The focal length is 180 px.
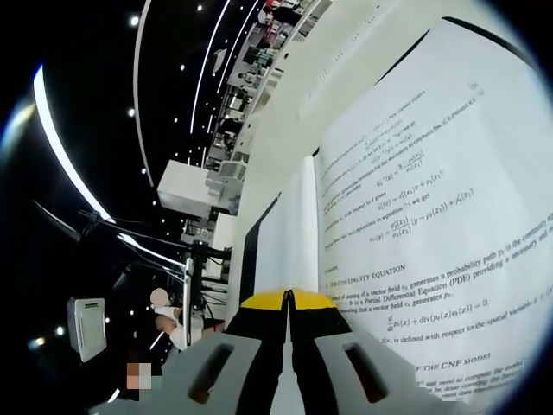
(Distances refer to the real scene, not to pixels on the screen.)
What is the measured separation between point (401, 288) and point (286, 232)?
0.142m

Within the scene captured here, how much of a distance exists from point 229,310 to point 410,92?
0.540 m

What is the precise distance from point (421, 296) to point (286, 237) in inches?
5.89

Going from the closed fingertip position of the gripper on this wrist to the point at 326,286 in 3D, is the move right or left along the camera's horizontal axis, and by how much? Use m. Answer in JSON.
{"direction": "right", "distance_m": 0.022}

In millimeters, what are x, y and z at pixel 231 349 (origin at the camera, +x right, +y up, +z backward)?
(-20, -51, -51)

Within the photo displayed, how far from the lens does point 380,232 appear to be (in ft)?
0.261

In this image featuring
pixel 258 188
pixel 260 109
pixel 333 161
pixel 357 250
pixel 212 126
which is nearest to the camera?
pixel 357 250

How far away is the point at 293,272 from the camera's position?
0.503 feet

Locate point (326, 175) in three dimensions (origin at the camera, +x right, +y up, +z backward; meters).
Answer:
(0.033, 0.028, -0.137)

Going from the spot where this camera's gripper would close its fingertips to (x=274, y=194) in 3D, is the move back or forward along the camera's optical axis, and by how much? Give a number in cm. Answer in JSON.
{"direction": "forward", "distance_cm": 16.8}

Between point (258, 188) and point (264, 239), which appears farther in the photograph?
point (258, 188)

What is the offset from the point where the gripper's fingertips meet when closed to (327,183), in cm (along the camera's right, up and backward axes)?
(2.9, 8.2, -0.6)

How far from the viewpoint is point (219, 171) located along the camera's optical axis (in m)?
3.213

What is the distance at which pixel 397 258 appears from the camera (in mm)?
67

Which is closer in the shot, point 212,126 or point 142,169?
point 142,169

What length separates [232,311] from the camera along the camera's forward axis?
393mm

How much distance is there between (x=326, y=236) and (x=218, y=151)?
5498mm

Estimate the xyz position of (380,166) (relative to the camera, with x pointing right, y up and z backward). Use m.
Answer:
(0.053, 0.025, -0.088)

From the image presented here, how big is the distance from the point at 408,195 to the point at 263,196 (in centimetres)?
30.8

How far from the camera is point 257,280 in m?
0.262

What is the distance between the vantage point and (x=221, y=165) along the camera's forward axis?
10.083 ft

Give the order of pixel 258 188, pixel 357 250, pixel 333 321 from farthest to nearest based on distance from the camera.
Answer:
1. pixel 258 188
2. pixel 357 250
3. pixel 333 321

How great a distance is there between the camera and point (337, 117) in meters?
0.165

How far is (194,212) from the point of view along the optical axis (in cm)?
436.4

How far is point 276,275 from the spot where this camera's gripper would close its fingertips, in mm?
71

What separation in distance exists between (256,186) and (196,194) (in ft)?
13.336

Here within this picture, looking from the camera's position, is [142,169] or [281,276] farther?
[142,169]
